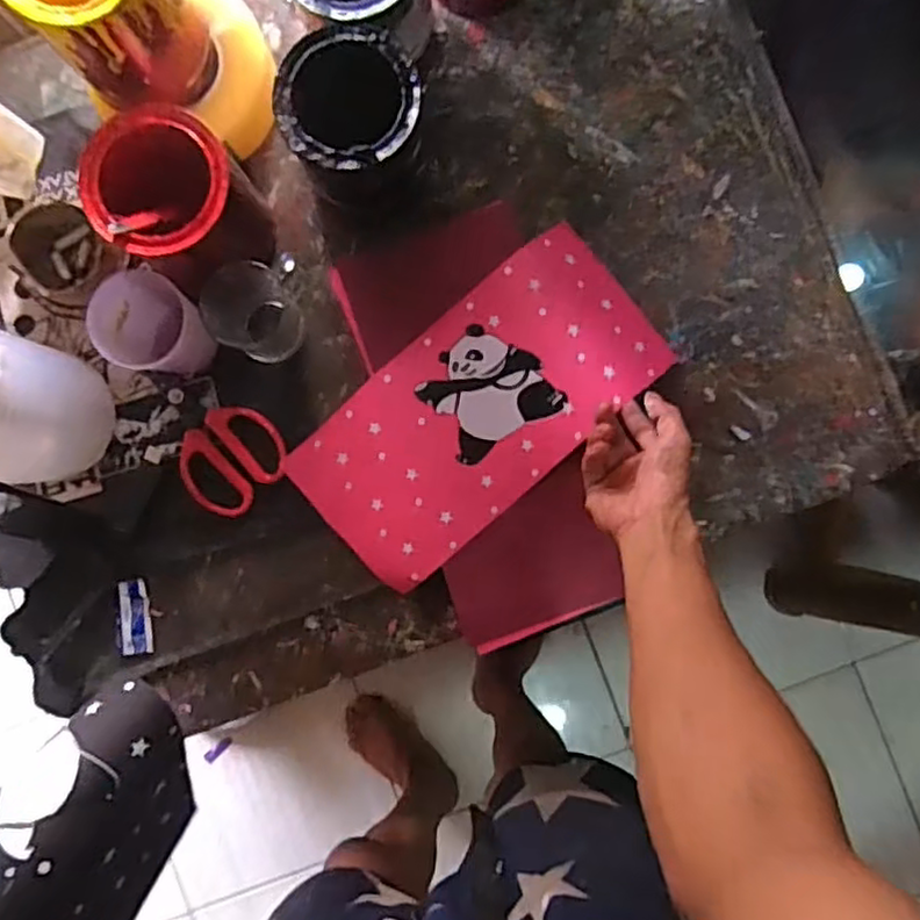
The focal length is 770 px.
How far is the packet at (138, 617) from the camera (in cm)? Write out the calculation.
Opposite edges: (131, 579), (138, 657)
Actual size ≈ 7.0 cm
Size in pixels = √((138 - 131)² + (657 - 579)²) = 78 px
Distance from the camera = focal length · actual size / size in pixels = 770 · 7.0 / 78 = 69.1 cm
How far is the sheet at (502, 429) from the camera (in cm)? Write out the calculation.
Opposite edges: (331, 529), (617, 280)
Actual size ≈ 33.2 cm
Size in pixels = √((617 - 331)² + (529 - 280)²) = 379 px
Distance from the camera = focal length · actual size / size in pixels = 770 · 33.2 / 379 = 67.5 cm
